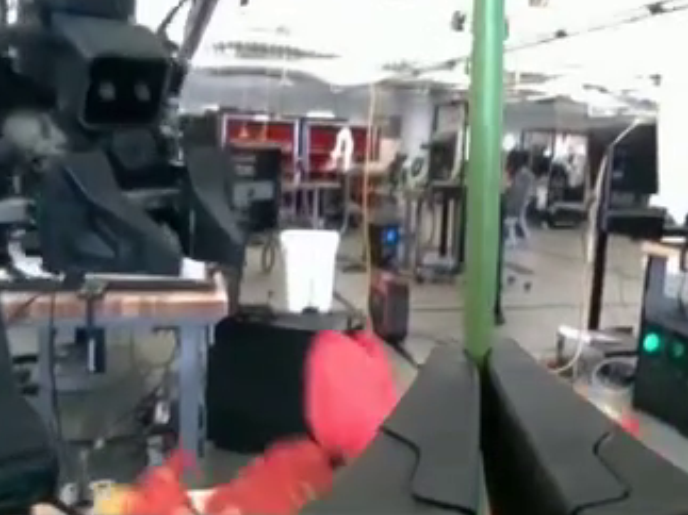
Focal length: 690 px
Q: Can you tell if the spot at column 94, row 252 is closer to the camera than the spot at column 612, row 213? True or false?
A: True.
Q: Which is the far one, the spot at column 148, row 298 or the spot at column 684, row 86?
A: The spot at column 684, row 86.
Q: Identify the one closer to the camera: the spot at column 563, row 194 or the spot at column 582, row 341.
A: The spot at column 582, row 341.
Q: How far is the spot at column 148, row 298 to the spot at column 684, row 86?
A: 3.72 m.
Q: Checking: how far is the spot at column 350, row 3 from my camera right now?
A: 5.10 m.
